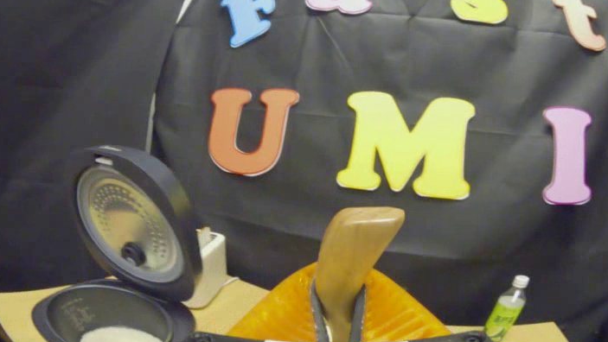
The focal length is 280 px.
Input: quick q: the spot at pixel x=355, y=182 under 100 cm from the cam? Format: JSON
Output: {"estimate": true}
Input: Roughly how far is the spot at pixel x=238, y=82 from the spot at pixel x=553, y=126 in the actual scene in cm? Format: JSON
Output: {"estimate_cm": 96.8}
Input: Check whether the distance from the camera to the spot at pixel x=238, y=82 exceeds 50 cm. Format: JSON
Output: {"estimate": true}
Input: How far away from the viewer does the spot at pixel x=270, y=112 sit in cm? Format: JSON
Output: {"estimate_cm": 80.7}
